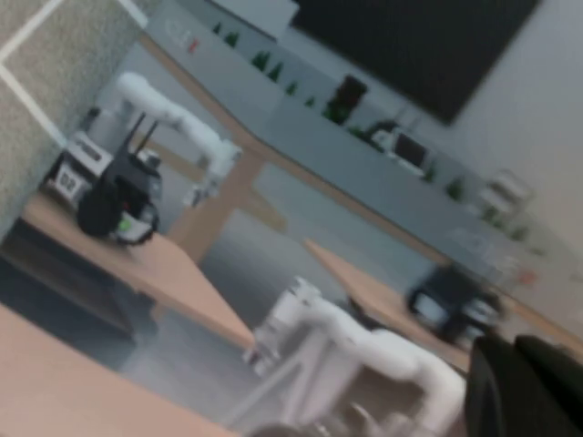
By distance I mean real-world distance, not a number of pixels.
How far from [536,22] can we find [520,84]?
15mm

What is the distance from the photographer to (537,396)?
9.0 cm

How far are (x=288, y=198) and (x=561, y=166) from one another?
67 mm

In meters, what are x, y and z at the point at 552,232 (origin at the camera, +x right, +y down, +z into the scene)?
(0.065, 0.000, 0.138)

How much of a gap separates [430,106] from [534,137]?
0.03 m

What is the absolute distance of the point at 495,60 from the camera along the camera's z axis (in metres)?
0.14

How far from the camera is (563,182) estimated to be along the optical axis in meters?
0.14

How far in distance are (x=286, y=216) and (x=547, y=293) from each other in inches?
2.68

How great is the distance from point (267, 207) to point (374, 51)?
0.05m

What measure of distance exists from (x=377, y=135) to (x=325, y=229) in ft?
0.09

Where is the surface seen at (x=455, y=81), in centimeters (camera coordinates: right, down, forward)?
(4.1, -3.7, 13.7)

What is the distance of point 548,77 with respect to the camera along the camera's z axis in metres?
0.13

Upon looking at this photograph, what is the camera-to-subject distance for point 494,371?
10.0 cm

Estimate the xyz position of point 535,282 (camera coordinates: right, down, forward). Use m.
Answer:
(0.061, 0.013, 0.139)

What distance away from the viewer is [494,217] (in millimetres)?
138

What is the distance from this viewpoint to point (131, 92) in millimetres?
147

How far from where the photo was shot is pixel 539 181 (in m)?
0.14

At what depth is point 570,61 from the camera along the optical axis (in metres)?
0.13
